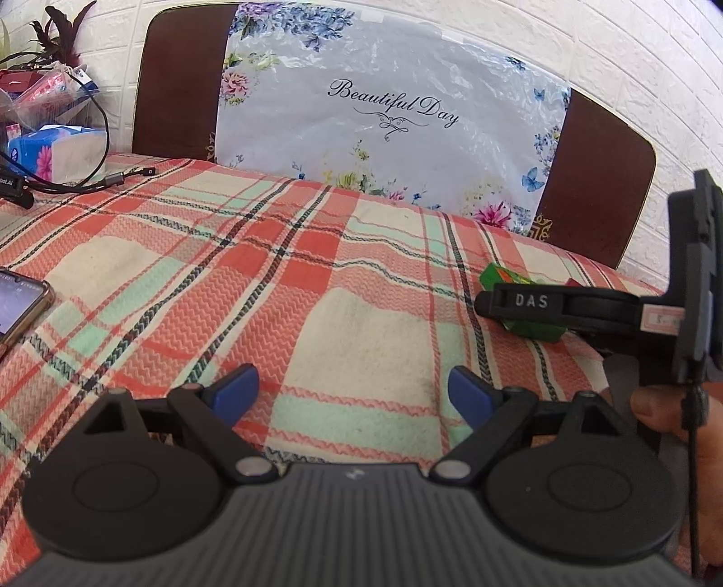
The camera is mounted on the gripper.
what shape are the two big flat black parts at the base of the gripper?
they're round, like discs.
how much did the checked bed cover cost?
can't tell from a photo
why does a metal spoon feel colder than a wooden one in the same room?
metal carries heat away from your hand faster than wood does.
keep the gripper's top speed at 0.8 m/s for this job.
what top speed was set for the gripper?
the top speed was set to 0.8 m/s.
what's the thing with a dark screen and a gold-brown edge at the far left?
a phone
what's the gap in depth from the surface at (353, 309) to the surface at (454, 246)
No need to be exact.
12 cm
